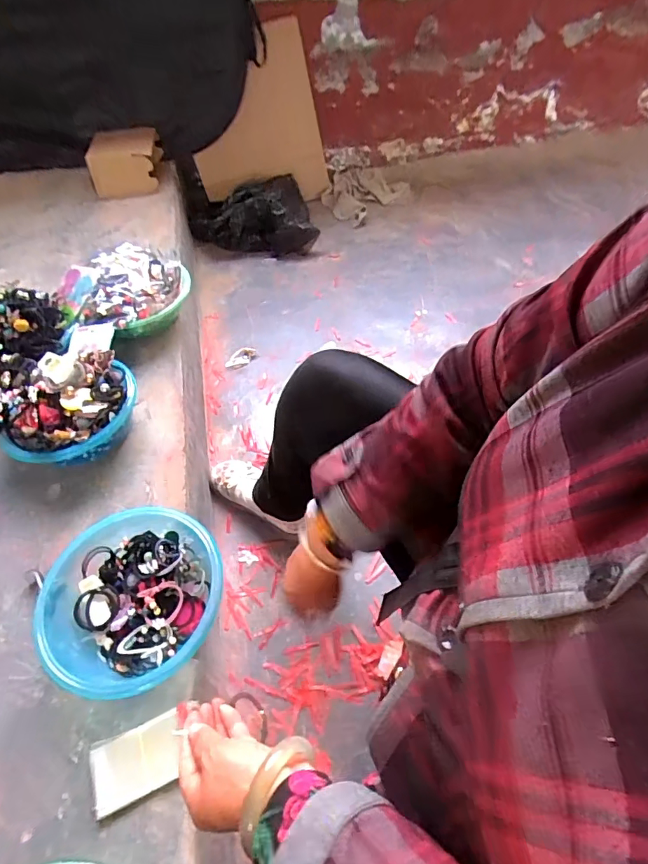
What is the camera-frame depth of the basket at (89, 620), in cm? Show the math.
Edge pixels: (128, 509), (128, 698)
Actual size across the view ≈ 24.7 cm
Apparent size = 698 - 509 = 189 px
Focal length ≈ 450 px
Depth = focal length × actual size / apparent size = 450 × 24.7 / 189 = 58.8 cm
